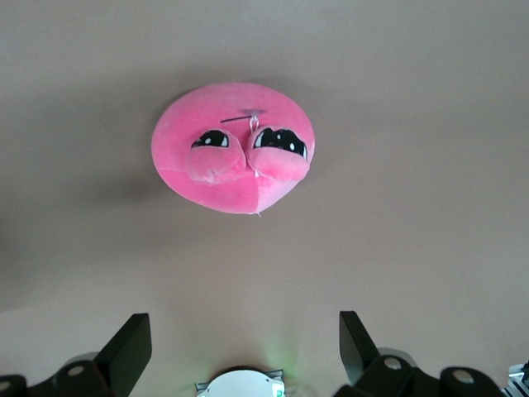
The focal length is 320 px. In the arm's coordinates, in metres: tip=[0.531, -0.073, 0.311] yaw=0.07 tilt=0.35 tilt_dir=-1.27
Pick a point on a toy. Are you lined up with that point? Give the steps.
Toy: at (234, 169)
Going straight down, the gripper lands at: (239, 186)
Offset right in the image ≈ -0.004 m
Offset up in the image ≈ 0.035 m
Image right, in the arm's axes = (cos(yaw), sin(yaw)) = (cos(0.07), sin(0.07)) = (0.998, 0.070)
Image up, in the arm's axes = (-sin(yaw), cos(yaw)) = (-0.070, 0.998)
Move = offset right * image right + offset up * image up = -0.004 * (0.998, 0.070) + 0.035 * (-0.070, 0.998) = (-0.006, 0.035) m
New position = tip + move = (0.531, -0.073) + (-0.006, 0.035) = (0.525, -0.038) m
Distance to move = sqrt((-0.006)^2 + 0.035^2) = 0.036 m
Lined up (within 0.02 m)? 0.036 >= 0.02, so no
